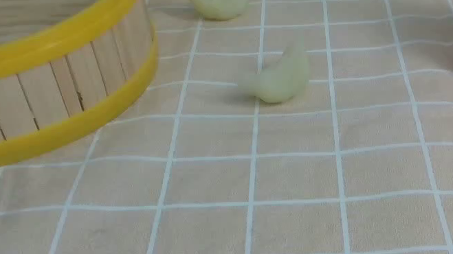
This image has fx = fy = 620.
Imagine wiping the image blank with a sideways stroke beginning at the left border. Does the steamer vanish ahead of the centre point?
A) no
B) yes
Answer: B
If a laser dot intended for the steamer fell on the dumpling, would the dot be off to the right or left of where it should be?
A) right
B) left
Answer: A
